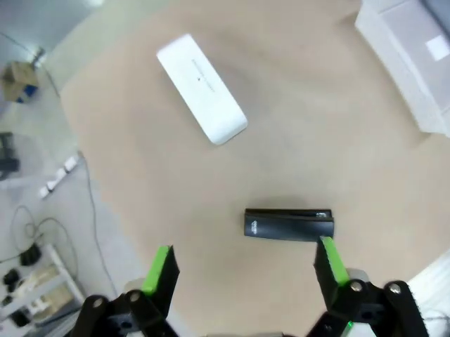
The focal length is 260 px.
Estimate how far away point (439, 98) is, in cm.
29.1
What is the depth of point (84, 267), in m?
1.422
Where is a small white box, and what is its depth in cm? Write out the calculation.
Location: (221, 119)
Endpoints: (185, 101), (219, 78)
Apparent size = √((219 − 185)² + (101 − 78)²) = 41 px
True size ≈ 4.7 cm
Depth = focal length × true size ÷ apparent size = 260 × 4.7 ÷ 41 = 29.8 cm
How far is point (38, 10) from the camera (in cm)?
143.7
